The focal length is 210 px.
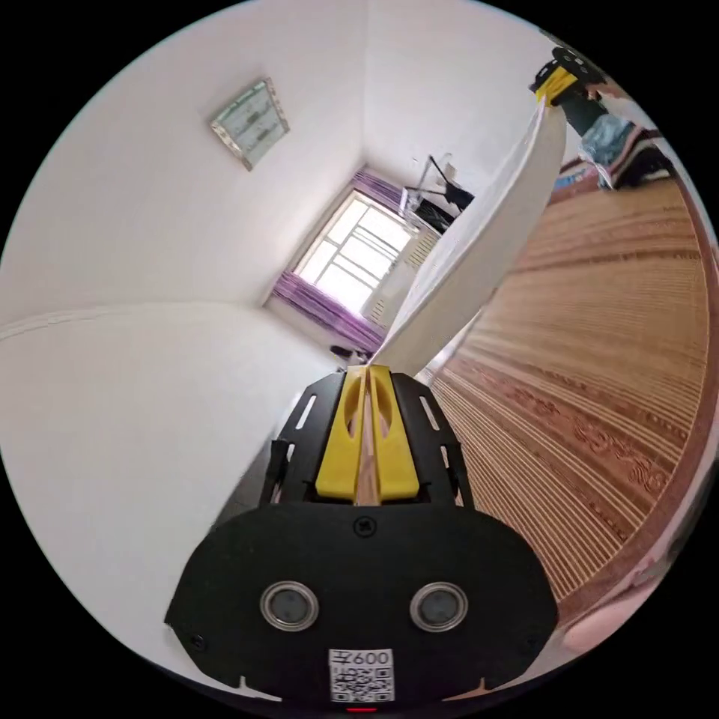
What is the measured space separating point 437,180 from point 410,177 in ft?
7.21

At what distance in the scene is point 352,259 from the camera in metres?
6.93

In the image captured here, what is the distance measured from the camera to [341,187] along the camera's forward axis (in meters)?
5.80

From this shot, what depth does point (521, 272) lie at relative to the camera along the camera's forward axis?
3.554 feet

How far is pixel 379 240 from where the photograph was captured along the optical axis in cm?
673.9

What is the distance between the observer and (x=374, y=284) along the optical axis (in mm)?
7128

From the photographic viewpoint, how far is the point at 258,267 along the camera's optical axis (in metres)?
5.32

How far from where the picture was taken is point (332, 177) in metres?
4.96

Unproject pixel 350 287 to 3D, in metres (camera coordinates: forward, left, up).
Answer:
(7.158, 0.470, 2.774)

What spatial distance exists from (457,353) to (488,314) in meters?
0.34

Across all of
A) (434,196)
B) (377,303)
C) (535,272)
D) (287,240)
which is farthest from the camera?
(377,303)

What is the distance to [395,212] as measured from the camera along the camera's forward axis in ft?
20.28

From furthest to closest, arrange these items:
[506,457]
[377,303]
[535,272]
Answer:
[377,303] → [535,272] → [506,457]

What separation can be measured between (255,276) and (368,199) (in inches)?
189.95

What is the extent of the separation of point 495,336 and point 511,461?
0.74 metres

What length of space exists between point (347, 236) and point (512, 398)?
302.80 inches

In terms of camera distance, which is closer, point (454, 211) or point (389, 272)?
point (454, 211)

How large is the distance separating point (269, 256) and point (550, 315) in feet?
21.86

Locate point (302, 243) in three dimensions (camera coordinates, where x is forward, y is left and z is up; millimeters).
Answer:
(6495, 2113, 4283)

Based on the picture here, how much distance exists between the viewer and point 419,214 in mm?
4439

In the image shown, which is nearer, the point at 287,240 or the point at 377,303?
the point at 287,240

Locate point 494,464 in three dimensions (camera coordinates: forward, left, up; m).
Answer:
(0.660, -0.499, -0.376)

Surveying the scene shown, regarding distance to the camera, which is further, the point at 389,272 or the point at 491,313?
the point at 389,272
